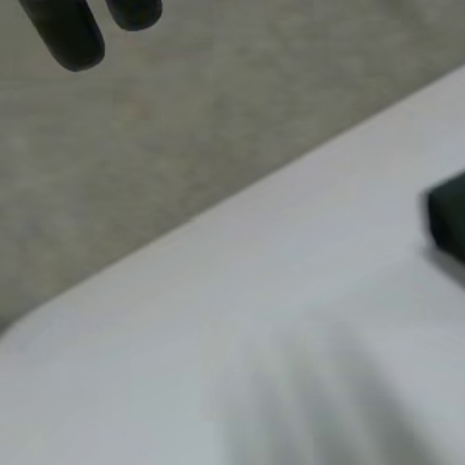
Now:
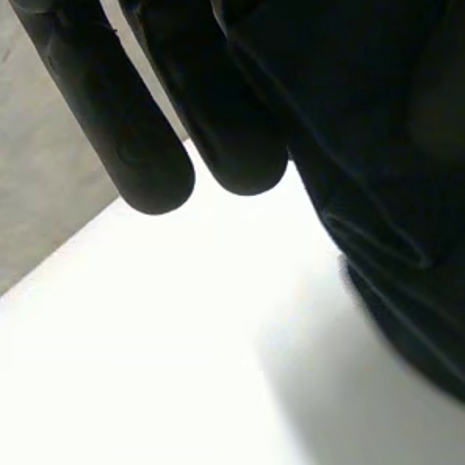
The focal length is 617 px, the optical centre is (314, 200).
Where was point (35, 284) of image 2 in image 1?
[147, 257]
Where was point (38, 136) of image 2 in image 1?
[171, 147]
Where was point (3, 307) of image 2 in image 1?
[120, 271]
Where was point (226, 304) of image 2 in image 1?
[313, 285]
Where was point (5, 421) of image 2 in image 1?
[135, 344]
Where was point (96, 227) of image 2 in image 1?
[200, 223]
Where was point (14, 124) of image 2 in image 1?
[157, 134]
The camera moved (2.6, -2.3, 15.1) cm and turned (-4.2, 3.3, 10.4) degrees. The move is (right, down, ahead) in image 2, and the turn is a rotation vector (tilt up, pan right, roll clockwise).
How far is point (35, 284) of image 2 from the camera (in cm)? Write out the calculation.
Match in image 1: (147, 257)
Lens distortion: small
With the camera's turn undone = (147, 257) rotated by (4.2, -3.3, -10.4) degrees = (119, 245)
Shift in x = 119 - 35 = 84 px
Pixels from centre = 119 - 314 = -195 px
Depth = (focal length * move right - pixels from centre * move ahead) / shift = (617 * 2.6 - (-195) * 15.1) / 84 = (1604.2 - (-2944.5)) / 84 = 4548.7 / 84 = 54.2 cm
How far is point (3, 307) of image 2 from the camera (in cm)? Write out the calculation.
Match in image 1: (120, 271)
Lens distortion: small
With the camera's turn undone = (120, 271) rotated by (4.2, -3.3, -10.4) degrees = (94, 264)
Shift in x = 94 - 3 = 91 px
Pixels from centre = 94 - 314 = -220 px
Depth = (focal length * move right - pixels from centre * move ahead) / shift = (617 * 2.6 - (-220) * 15.1) / 91 = (1604.2 - (-3322)) / 91 = 4926.2 / 91 = 54.1 cm
